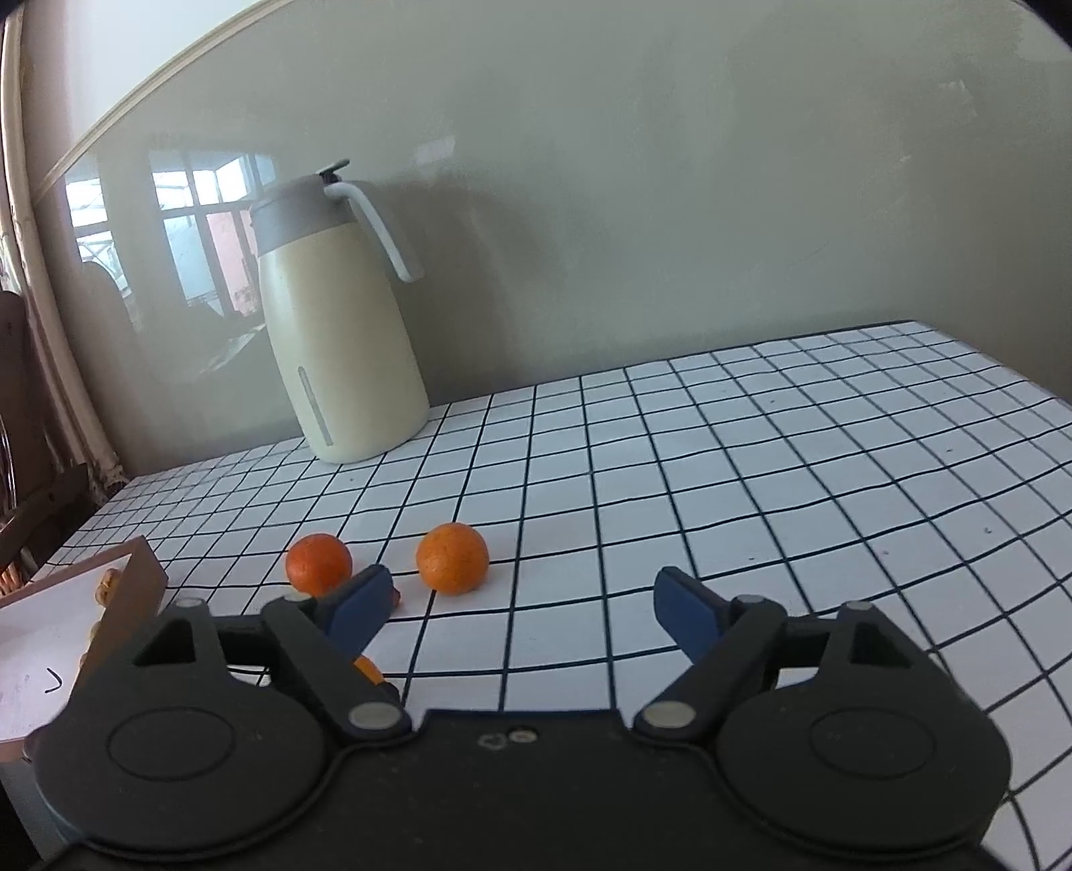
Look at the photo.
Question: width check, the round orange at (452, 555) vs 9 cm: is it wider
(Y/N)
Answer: N.

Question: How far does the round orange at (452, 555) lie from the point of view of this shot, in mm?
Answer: 252 mm.

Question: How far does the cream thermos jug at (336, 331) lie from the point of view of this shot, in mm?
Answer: 406 mm.

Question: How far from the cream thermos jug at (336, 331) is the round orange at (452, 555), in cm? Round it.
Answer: 26 cm.

